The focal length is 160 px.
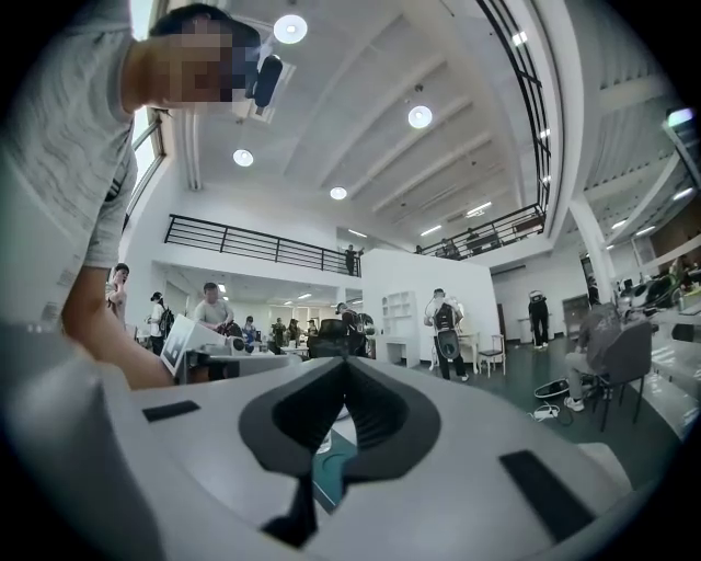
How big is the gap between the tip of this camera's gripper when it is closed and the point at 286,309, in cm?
871.5

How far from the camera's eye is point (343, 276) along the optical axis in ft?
18.997

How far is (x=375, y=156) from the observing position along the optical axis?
16.068 ft

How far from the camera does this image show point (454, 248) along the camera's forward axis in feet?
16.813

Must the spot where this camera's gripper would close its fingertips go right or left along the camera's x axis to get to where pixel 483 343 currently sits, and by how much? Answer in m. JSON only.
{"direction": "right", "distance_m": 2.723}

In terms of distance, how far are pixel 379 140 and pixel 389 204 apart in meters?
3.080

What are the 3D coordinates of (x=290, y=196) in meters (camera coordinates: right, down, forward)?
(-2.082, -2.852, 5.404)

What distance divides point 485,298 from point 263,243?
5798 millimetres

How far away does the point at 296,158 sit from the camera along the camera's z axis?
15.296 feet

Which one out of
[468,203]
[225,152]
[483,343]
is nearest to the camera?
[483,343]

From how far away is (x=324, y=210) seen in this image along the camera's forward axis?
6190 mm

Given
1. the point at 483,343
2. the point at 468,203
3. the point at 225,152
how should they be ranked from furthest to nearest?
1. the point at 468,203
2. the point at 225,152
3. the point at 483,343

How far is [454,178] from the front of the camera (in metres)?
5.320

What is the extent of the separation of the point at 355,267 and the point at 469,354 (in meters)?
4.886

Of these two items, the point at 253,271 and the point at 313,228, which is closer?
the point at 253,271

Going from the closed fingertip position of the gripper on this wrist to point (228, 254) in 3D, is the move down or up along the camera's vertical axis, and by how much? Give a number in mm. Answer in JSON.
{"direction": "up", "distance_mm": 621}

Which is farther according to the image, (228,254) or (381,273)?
(381,273)

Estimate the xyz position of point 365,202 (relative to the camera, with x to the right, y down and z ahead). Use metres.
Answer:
(0.736, -3.391, 7.154)

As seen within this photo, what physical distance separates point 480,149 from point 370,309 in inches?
266.35

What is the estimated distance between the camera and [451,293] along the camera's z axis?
135.52 inches

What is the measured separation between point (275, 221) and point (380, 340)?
4.767 meters

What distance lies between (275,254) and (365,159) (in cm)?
440.6

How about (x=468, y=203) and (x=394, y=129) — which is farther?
(x=468, y=203)

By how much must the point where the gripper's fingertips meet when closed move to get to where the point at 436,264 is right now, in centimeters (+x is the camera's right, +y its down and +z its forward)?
(218.5, -34.9, 373.7)

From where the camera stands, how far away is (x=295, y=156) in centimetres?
457.5

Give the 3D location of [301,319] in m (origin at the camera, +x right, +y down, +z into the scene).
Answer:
(-2.492, 2.261, 8.375)

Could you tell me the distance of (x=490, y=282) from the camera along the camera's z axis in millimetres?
2806
